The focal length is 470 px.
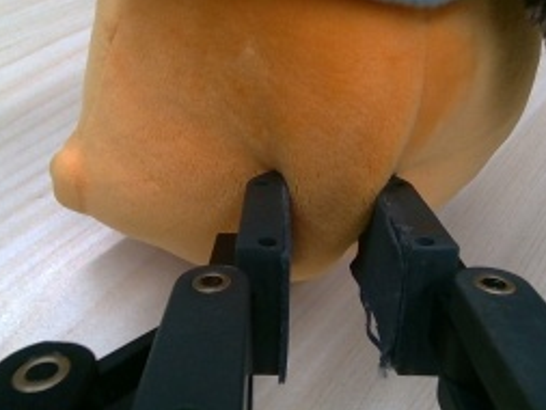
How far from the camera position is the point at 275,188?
0.09m

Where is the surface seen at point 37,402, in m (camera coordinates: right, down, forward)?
(-0.027, 0.022, 0.054)

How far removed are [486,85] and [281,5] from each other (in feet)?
0.17

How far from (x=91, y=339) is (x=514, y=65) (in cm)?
13.8

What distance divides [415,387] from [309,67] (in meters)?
0.11

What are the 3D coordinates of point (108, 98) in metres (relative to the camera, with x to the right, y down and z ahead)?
(-0.035, -0.023, 0.101)

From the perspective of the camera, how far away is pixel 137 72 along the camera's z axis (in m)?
0.11

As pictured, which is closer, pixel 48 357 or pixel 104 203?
pixel 48 357

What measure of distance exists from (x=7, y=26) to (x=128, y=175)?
0.15m

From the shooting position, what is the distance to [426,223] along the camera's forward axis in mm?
80

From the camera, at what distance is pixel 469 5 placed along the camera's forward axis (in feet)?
0.29

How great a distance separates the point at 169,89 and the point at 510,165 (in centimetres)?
16.6

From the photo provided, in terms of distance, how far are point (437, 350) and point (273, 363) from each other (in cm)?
2.7

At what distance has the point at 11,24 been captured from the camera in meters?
0.21

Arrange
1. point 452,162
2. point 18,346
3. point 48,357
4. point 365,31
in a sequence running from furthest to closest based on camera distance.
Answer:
point 18,346 > point 452,162 > point 365,31 > point 48,357

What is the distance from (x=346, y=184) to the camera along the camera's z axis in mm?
89

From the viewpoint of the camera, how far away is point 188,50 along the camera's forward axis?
10.3 centimetres

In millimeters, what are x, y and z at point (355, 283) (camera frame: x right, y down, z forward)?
(29, 28, 165)

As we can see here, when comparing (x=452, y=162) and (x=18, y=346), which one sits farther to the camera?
(x=18, y=346)

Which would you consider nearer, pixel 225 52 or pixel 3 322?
pixel 225 52

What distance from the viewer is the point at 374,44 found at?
0.09m

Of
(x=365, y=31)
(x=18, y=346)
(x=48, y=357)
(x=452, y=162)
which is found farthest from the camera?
(x=18, y=346)

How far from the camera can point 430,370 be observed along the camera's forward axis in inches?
3.14
